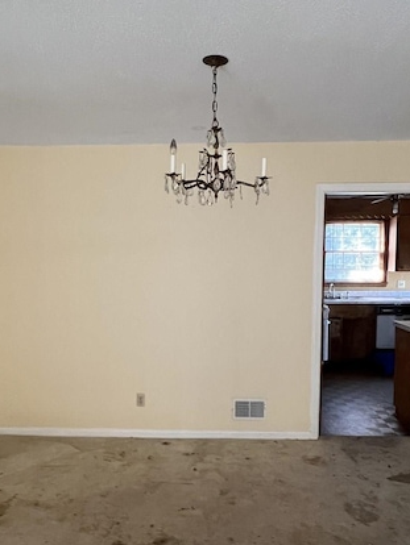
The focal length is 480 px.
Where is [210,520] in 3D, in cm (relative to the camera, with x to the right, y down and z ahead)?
(3, 147, 275)

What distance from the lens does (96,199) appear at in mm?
4013

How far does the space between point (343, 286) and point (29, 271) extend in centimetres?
493

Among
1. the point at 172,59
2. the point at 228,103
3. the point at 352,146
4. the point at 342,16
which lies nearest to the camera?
the point at 342,16

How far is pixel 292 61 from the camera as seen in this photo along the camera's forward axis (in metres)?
2.31

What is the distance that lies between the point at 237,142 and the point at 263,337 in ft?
5.23

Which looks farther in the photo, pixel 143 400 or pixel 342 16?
pixel 143 400

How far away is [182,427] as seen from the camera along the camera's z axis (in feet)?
13.2

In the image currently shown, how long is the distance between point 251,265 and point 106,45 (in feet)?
7.17

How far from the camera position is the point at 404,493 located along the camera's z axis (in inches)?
121

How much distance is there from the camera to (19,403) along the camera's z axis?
13.5 ft

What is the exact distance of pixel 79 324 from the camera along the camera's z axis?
13.3ft

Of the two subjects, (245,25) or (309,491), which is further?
(309,491)

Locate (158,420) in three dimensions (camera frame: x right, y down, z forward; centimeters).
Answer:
(-39, 128, 404)

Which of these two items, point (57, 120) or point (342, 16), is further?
point (57, 120)

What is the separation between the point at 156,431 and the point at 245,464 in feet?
2.96

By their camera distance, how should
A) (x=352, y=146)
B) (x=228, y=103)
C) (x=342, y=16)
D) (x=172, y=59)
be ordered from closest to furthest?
(x=342, y=16)
(x=172, y=59)
(x=228, y=103)
(x=352, y=146)

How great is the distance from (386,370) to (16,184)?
5193mm

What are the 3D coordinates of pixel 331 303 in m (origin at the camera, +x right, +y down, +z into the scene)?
(1.79, 0.46, 6.75)

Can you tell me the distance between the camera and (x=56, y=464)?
3.53 m

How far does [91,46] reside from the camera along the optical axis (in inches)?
85.5

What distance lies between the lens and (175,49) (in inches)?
86.1

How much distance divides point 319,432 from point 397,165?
7.66 feet
